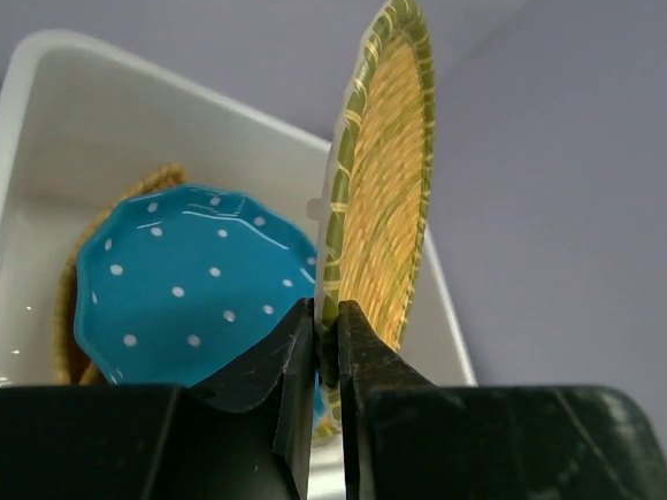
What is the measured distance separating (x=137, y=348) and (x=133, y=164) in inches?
6.53

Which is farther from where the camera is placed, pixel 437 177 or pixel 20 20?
pixel 437 177

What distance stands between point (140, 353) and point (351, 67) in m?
0.464

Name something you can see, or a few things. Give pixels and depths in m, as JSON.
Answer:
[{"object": "teal dotted plate", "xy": [193, 287], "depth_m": 0.310}]

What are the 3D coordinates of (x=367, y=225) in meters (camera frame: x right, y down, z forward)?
(0.014, -0.010, 0.188)

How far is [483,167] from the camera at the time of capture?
66.3 centimetres

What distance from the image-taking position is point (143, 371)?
260mm

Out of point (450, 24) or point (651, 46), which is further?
point (450, 24)

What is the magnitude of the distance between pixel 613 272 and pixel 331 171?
55.7 cm

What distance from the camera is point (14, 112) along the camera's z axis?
23.7 cm

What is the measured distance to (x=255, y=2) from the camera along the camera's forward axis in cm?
45.1

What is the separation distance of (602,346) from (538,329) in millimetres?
81

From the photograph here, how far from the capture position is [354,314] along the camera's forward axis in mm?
125

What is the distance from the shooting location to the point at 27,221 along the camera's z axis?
355 mm

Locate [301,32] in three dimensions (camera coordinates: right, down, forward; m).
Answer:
(-0.035, -0.245, 0.509)

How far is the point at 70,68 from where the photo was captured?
28.4 centimetres

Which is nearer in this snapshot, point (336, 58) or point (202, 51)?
point (202, 51)

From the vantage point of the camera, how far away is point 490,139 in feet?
2.140
